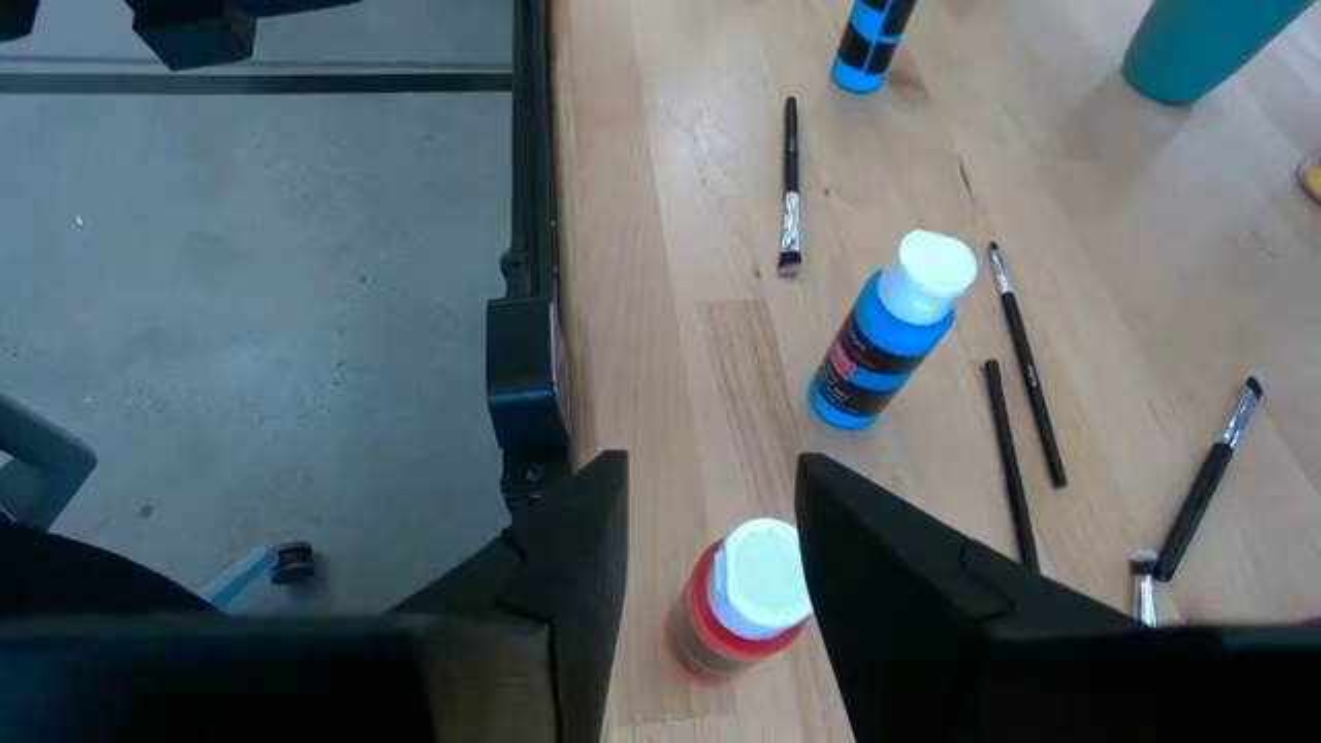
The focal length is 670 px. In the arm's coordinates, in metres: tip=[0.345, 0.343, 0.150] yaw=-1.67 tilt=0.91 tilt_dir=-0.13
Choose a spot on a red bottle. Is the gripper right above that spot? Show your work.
Red bottle: at (744, 599)
Spot straight below the gripper: (678, 615)
Offset right in the picture ≈ 0.013 m
Offset up in the picture ≈ -0.005 m, ignoring height (the point only appears above the landing spot because of the viewpoint)
Picture right, in the arm's axes = (cos(yaw), sin(yaw)) = (cos(-1.67), sin(-1.67)) = (-0.099, -0.995)
Picture up, in the arm's axes = (-sin(yaw), cos(yaw)) = (0.995, -0.099)
Move = offset right × picture right + offset up × picture up = 0.013 × (-0.099, -0.995) + (-0.005) × (0.995, -0.099) = (-0.006, -0.012) m
Goal = tip + move = (0.345, 0.343) + (-0.006, -0.012) = (0.339, 0.331) m
Distance to move = √((-0.006)² + (-0.012)²) = 0.013 m
Lined up (within 0.02 m)? 0.013 < 0.02, so yes
